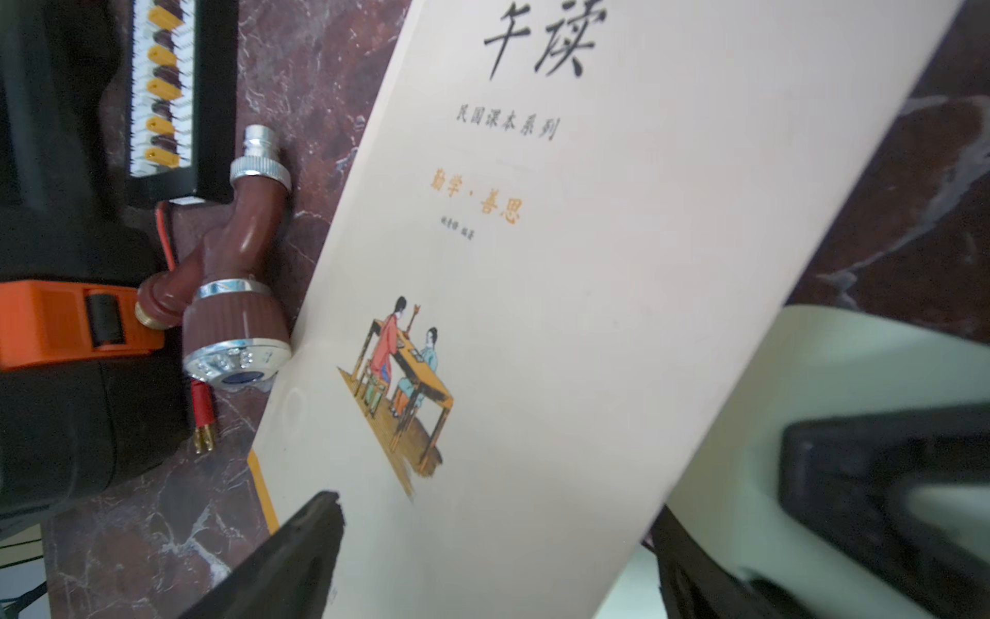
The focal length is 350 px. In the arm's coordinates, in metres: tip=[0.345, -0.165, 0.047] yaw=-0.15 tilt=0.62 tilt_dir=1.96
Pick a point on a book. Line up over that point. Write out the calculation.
Book: pixel (610, 162)
Spot straight below the gripper: (527, 458)
Error right in the image ~ 0.033 m
Error up in the image ~ 0.086 m
Image right, in the arm's axes = (cos(yaw), sin(yaw)) = (cos(-0.15), sin(-0.15)) = (0.989, -0.149)
Image up, in the arm's axes = (-sin(yaw), cos(yaw)) = (0.149, 0.989)
Move = error right * image right + error up * image up = 0.033 * (0.989, -0.149) + 0.086 * (0.149, 0.989) = (0.045, 0.080) m
New position = tip + move = (0.345, -0.165) + (0.045, 0.080) = (0.390, -0.085) m
Length of the move = sqrt(0.045**2 + 0.080**2) = 0.092 m
Already lined up (within 0.02 m)? 0.092 >= 0.02, so no
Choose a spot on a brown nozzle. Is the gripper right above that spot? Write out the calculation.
Brown nozzle: pixel (211, 297)
Spot straight below the gripper: (527, 458)
Error right in the image ~ -0.131 m
Error up in the image ~ 0.058 m
Image right, in the arm's axes = (cos(yaw), sin(yaw)) = (cos(-0.15), sin(-0.15)) = (0.989, -0.149)
Image up, in the arm's axes = (-sin(yaw), cos(yaw)) = (0.149, 0.989)
Move = error right * image right + error up * image up = -0.131 * (0.989, -0.149) + 0.058 * (0.149, 0.989) = (-0.121, 0.077) m
New position = tip + move = (0.345, -0.165) + (-0.121, 0.077) = (0.224, -0.088) m
Length of the move = sqrt((-0.121)**2 + 0.077**2) = 0.143 m
Lined up (within 0.02 m)? 0.143 >= 0.02, so no
